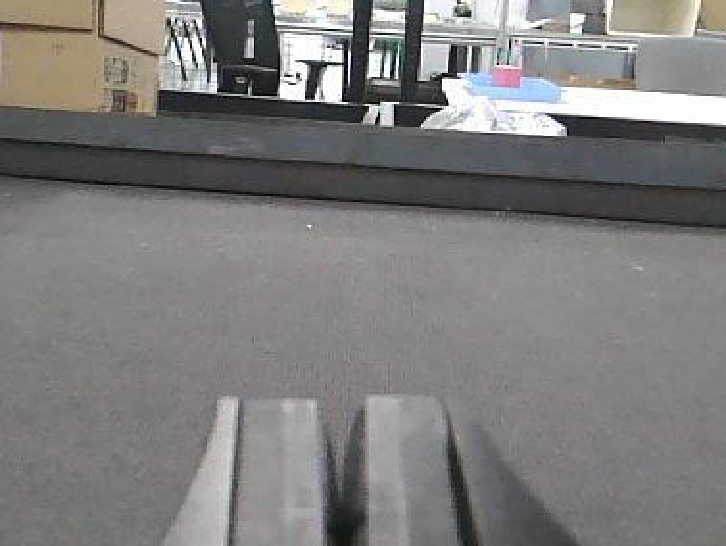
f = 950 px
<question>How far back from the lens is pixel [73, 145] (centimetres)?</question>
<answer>100.2 centimetres</answer>
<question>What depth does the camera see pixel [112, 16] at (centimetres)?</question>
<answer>101.8 centimetres</answer>
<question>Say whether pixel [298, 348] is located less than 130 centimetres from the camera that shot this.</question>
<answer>Yes</answer>
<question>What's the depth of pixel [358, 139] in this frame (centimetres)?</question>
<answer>98.5 centimetres</answer>
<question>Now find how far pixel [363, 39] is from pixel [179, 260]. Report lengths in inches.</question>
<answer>48.7 inches</answer>
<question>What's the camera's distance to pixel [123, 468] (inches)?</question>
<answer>18.4 inches</answer>
